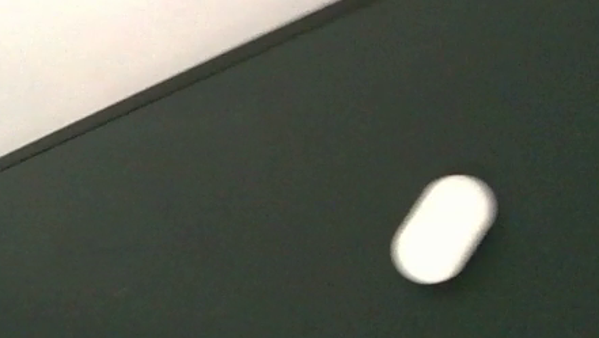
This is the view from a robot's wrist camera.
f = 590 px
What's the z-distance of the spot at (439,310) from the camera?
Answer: From the viewpoint of this photo, the spot at (439,310) is 33.9 cm away.
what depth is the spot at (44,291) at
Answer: Seen from the camera, the spot at (44,291) lies at a depth of 48.5 cm.
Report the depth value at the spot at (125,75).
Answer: The camera sees the spot at (125,75) at a depth of 54.4 cm.
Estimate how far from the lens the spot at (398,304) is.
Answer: The range from the camera to the spot at (398,304) is 35.0 cm.
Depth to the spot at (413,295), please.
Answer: In this image, the depth of the spot at (413,295) is roughly 34.9 cm.
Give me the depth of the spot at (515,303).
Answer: Along the camera's viewing axis, the spot at (515,303) is 32.3 cm out.
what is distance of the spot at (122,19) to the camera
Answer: The spot at (122,19) lies at roughly 48.8 cm from the camera.
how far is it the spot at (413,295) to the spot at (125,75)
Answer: As the crow flies, the spot at (413,295) to the spot at (125,75) is 34.2 cm.
